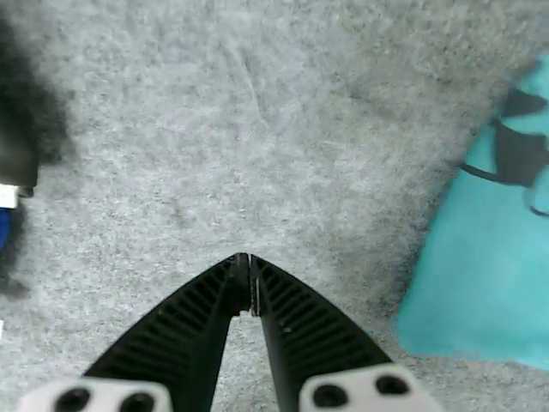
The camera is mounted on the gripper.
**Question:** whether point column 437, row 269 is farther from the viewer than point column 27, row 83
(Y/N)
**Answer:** Y

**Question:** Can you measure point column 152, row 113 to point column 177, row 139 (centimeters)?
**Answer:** 1.5 cm

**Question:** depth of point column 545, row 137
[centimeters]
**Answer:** 15.4 cm

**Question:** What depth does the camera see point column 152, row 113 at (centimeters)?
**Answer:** 16.7 cm

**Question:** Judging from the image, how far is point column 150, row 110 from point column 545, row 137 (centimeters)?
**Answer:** 16.1 cm

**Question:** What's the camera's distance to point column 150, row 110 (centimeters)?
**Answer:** 16.7 cm

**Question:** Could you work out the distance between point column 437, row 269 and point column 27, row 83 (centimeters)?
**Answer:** 20.4 cm

